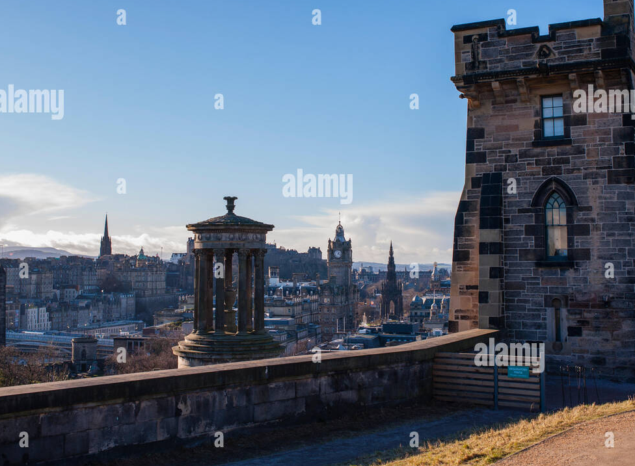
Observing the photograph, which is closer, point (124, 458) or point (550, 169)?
point (124, 458)

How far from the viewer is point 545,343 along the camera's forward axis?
15.4 meters

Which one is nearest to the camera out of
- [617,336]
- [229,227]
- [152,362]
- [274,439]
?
[274,439]

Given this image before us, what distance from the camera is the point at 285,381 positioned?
9.85 m

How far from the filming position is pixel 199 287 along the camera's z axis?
76.9ft

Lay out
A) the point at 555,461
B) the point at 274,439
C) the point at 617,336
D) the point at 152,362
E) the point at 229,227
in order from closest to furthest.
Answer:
the point at 555,461
the point at 274,439
the point at 617,336
the point at 229,227
the point at 152,362

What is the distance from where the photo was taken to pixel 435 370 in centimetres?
1242

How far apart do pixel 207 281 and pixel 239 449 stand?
48.0 ft

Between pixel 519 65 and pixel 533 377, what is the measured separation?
25.0 feet

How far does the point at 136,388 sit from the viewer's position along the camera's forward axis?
8206 mm

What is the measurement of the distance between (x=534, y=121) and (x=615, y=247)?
3310mm

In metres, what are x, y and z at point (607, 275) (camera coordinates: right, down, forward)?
(6.13, 0.91, 14.95)

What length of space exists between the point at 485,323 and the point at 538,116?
4831mm

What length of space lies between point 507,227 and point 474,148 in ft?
6.67

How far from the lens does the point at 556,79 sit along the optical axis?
15.6 m

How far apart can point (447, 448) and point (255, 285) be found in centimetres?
1560

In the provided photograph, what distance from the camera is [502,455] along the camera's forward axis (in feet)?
25.3

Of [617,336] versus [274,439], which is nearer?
[274,439]

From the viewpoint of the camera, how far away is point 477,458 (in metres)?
7.68

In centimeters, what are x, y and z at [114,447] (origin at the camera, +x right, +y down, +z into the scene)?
(-228, 240, 798)

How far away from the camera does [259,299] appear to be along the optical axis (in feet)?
78.2

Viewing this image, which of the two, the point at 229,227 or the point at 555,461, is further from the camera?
the point at 229,227

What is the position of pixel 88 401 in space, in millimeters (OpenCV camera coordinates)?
(-2509, 1849, 7781)
